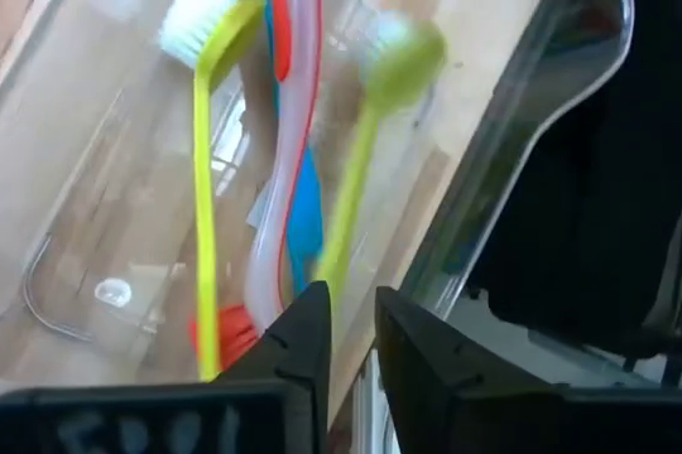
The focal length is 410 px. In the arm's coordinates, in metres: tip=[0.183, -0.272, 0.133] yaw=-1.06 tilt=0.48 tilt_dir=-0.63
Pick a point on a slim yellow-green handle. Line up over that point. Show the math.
Slim yellow-green handle: at (335, 260)
Going straight down, the gripper lands at: (260, 245)
Offset right in the picture ≈ 0.045 m
Offset up in the picture ≈ -0.015 m
Picture right, in the arm's axes = (cos(yaw), sin(yaw)) = (cos(-1.06), sin(-1.06)) = (0.489, -0.872)
Picture up, in the arm's axes = (-sin(yaw), cos(yaw)) = (0.872, 0.489)
Move = offset right * picture right + offset up * picture up = 0.045 * (0.489, -0.872) + (-0.015) * (0.872, 0.489) = (0.009, -0.047) m
New position = tip + move = (0.183, -0.272) + (0.009, -0.047) = (0.192, -0.319) m
Length of the move = sqrt(0.009^2 + (-0.047)^2) = 0.048 m
Lined up before the move (within 0.02 m)? 0.048 >= 0.02, so no
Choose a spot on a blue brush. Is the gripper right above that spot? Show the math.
Blue brush: at (305, 225)
Going straight down, the gripper lands at: (260, 245)
Offset right in the picture ≈ 0.025 m
Offset up in the picture ≈ 0.006 m
Picture right, in the arm's axes = (cos(yaw), sin(yaw)) = (cos(-1.06), sin(-1.06)) = (0.489, -0.872)
Picture up, in the arm's axes = (-sin(yaw), cos(yaw)) = (0.872, 0.489)
Move = offset right * picture right + offset up * picture up = 0.025 * (0.489, -0.872) + 0.006 * (0.872, 0.489) = (0.017, -0.019) m
New position = tip + move = (0.183, -0.272) + (0.017, -0.019) = (0.200, -0.291) m
Length of the move = sqrt(0.017^2 + (-0.019)^2) = 0.025 m
Lined up (within 0.02 m)? 0.025 >= 0.02, so no
